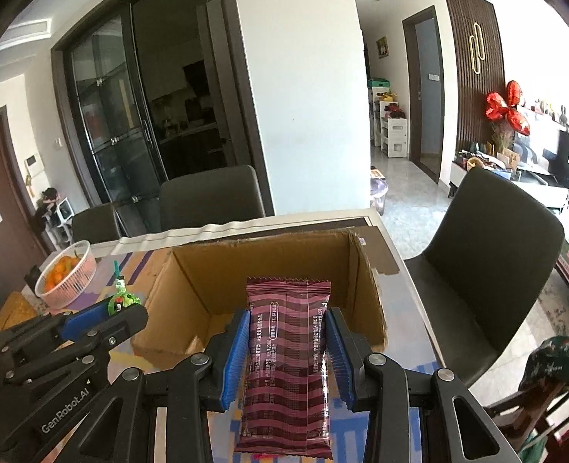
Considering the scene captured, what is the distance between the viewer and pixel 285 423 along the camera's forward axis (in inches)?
2.96

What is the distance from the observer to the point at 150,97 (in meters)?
2.885

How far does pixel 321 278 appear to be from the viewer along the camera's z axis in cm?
30.4

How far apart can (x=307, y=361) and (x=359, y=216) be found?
0.518 meters

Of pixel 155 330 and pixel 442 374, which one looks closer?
pixel 442 374

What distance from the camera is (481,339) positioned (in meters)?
0.427

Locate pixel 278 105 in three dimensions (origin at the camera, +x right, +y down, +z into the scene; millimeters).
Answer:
(-31, -657, 1124)

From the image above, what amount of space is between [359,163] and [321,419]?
1.351 meters

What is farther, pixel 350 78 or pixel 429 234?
pixel 429 234

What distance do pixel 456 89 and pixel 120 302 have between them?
2.562 m

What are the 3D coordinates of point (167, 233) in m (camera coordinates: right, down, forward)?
(-0.351, 0.001, 0.653)

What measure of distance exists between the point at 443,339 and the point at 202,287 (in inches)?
23.09

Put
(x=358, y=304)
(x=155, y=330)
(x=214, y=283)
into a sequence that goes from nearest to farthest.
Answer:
(x=155, y=330) < (x=358, y=304) < (x=214, y=283)

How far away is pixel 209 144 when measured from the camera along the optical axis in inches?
122.60

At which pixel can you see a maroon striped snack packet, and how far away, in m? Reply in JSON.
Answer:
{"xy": [288, 355], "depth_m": 0.099}

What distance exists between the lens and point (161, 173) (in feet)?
4.852

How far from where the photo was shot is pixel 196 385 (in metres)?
0.059

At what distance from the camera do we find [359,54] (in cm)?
92.9
